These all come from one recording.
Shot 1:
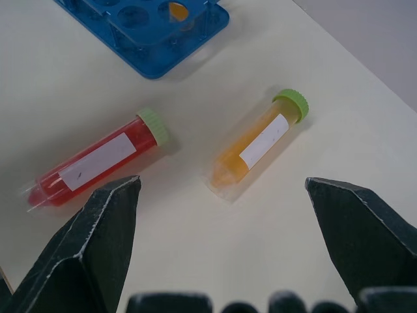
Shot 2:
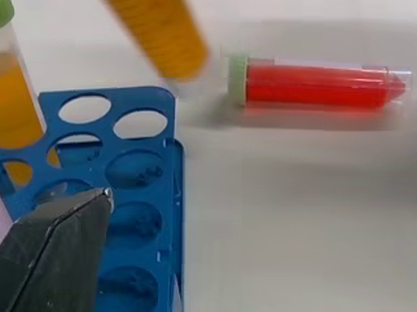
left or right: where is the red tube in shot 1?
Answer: left
